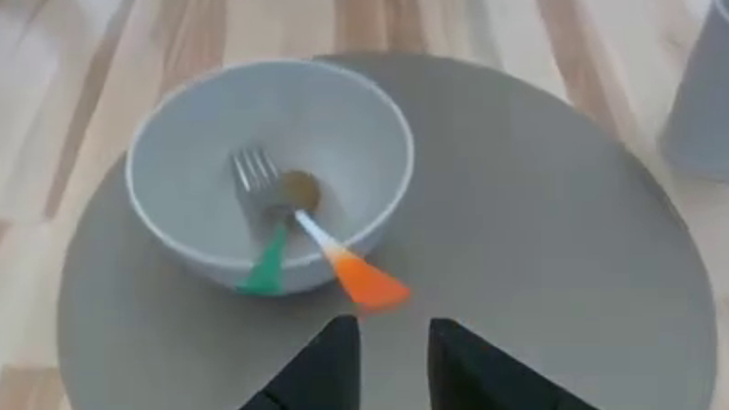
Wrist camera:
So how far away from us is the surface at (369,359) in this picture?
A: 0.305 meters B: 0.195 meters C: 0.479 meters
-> A: 0.305 meters
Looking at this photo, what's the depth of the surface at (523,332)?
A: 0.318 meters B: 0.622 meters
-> A: 0.318 meters
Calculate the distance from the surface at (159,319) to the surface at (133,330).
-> 0.014 meters
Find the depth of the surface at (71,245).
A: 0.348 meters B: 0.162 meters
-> A: 0.348 meters
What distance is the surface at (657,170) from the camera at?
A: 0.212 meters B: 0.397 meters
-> B: 0.397 meters
